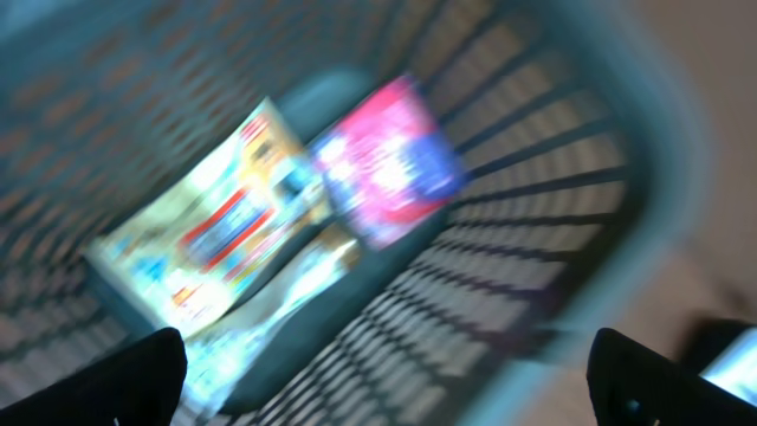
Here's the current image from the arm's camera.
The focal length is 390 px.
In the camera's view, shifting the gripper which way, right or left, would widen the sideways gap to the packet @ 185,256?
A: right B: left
A
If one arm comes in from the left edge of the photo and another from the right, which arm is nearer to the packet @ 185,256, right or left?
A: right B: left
B
